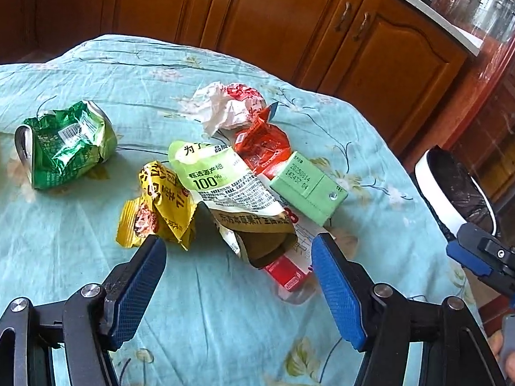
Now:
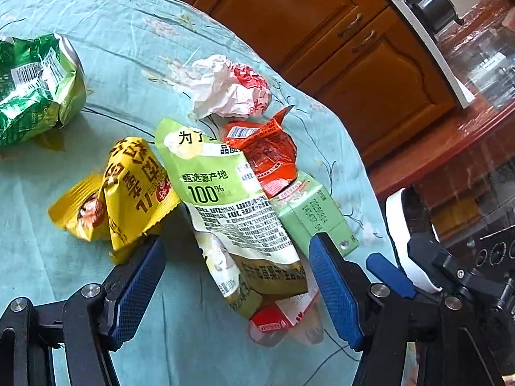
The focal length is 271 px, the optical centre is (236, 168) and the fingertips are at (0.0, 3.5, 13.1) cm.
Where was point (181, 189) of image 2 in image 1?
[189, 183]
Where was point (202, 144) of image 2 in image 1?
[201, 150]
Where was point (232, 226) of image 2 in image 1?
[228, 199]
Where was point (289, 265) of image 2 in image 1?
[275, 216]
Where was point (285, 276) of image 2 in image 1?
[272, 224]
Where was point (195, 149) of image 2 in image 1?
[197, 155]
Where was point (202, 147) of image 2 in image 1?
[202, 152]
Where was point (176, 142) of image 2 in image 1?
[183, 155]
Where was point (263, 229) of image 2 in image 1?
[253, 195]
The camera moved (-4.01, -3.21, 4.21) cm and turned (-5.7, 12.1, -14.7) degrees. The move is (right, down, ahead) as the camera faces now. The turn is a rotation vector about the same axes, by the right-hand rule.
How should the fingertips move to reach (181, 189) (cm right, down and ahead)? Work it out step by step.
Same point in image 1: (189, 183)
Lens distortion: small
Without the rotation = (189, 183) rotated by (5.7, -12.1, 14.7) degrees = (128, 135)
Disparity in y = 135 - 189 = -54 px
Pixels from centre = 135 - 168 = -33 px
Depth = (focal length * move down - pixels from centre * move ahead) / disparity = (271 * (-3.21) - (-33) * 4.21) / (-54) = (-869.91 - (-138.93)) / (-54) = -730.98 / (-54) = 13.5 cm
Right of the camera = (x - centre x) * depth / focal length = (181 - 236) * 13.5 / 271 = -2.7 cm
Down from the camera = (y - centre y) * depth / focal length = (189 - 168) * 13.5 / 271 = 1.0 cm
Offset = (right, down, depth) - fingertips = (-2.7, 1.0, 13.5) - (0.0, 3.5, 13.1) = (-2.7, -2.5, 0.4) cm
If I closed now, would that point be between the fingertips? no
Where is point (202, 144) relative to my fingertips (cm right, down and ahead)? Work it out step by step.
Same point in image 1: (201, 150)
Lens distortion: small
Without the rotation = (201, 150) rotated by (5.7, -12.1, 14.7) degrees = (150, 105)
Disparity in x = 150 - 202 = -52 px
Pixels from centre = 150 - 236 = -86 px
Depth = (focal length * move right - pixels from centre * move ahead) / disparity = (271 * (-4.01) - (-86) * 4.21) / (-52) = (-1086.71 - (-362.06)) / (-52) = -724.65 / (-52) = 13.9 cm
Right of the camera = (x - centre x) * depth / focal length = (202 - 236) * 13.9 / 271 = -1.7 cm
Down from the camera = (y - centre y) * depth / focal length = (144 - 168) * 13.9 / 271 = -1.2 cm
Offset = (right, down, depth) - fingertips = (-1.7, -1.2, 13.9) - (0.0, 3.5, 13.1) = (-1.7, -4.7, 0.8) cm
If I closed now, would that point be between the fingertips? no
